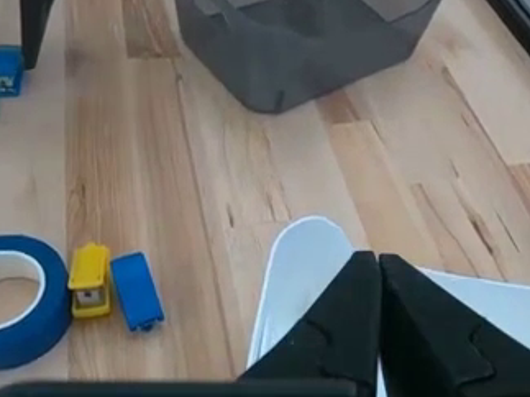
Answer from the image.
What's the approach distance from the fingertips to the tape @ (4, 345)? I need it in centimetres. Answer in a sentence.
Projected onto the approach axis, the distance from the fingertips to the tape @ (4, 345) comes to 10.3 centimetres.
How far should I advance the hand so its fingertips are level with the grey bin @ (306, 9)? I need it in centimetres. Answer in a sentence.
The fingertips would draw even with the grey bin @ (306, 9) after a forward move of 41.3 centimetres.
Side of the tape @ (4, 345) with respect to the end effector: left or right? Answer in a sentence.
To line up with the tape @ (4, 345), the gripper must shift left.
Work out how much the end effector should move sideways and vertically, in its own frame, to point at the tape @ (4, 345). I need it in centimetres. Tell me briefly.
Move 15.6 centimetres to the left and 9.7 centimetres down.
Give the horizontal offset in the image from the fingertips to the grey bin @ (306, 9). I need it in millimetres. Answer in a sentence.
The TCP must translate sideways to align with the grey bin @ (306, 9), by 30 millimetres to the left.
